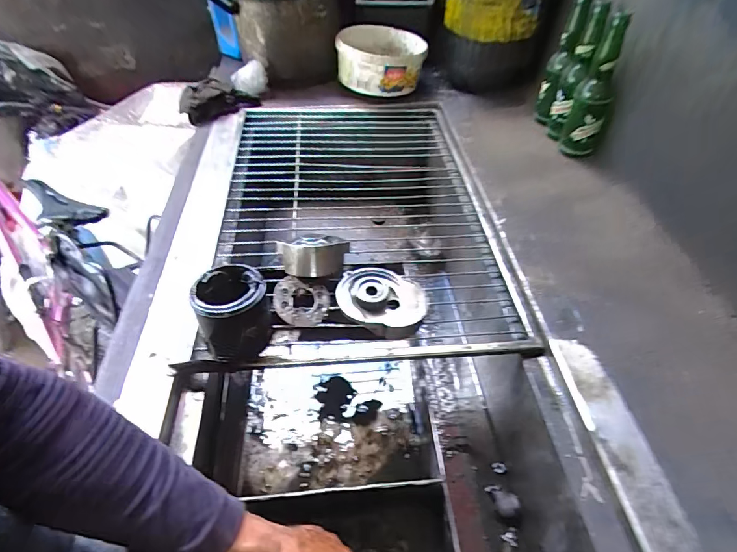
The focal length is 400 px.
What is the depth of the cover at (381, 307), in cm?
51.1
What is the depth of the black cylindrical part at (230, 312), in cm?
45.0
